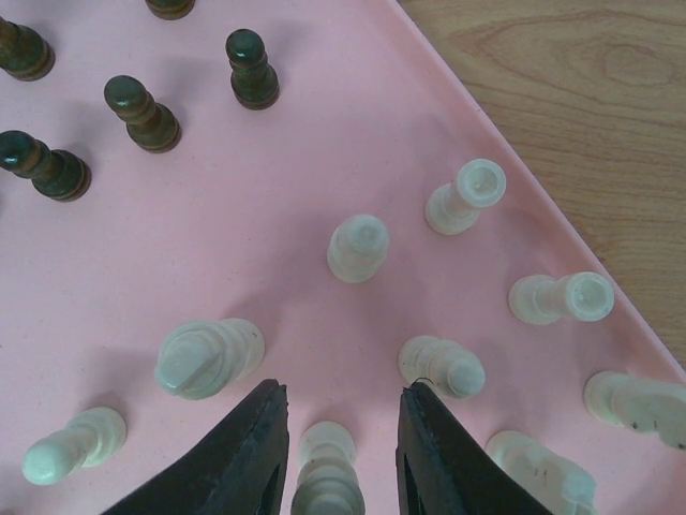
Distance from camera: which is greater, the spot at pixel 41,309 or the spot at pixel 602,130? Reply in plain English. The spot at pixel 602,130 lies farther out.
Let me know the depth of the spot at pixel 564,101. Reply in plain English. Depth: 6.0 inches.
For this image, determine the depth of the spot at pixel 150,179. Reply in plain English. I'd say 5.5 inches.
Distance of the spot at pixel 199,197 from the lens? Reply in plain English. Roughly 5.5 inches.
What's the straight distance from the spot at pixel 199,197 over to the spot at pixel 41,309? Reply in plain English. Just about 2.4 inches.
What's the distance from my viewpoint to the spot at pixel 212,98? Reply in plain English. 5.7 inches or so.
